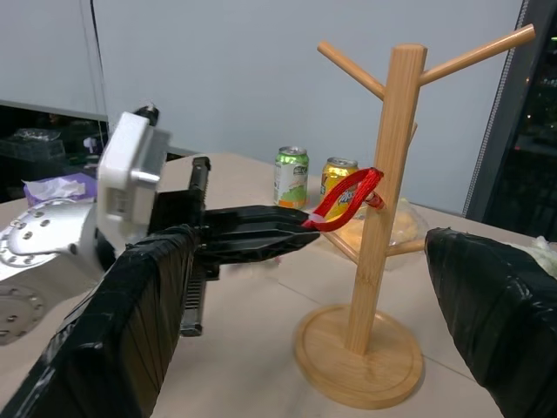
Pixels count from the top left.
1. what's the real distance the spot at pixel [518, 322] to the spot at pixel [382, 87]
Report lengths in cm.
roughly 20.1 centimeters
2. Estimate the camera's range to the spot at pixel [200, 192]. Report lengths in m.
Around 0.204 meters.
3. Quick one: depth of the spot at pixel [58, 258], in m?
Its depth is about 0.204 meters.
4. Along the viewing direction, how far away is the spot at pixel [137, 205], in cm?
Its depth is about 16.4 centimeters.
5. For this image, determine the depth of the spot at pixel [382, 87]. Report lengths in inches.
Roughly 9.2 inches from the viewpoint.
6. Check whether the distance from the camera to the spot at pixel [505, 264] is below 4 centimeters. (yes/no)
no
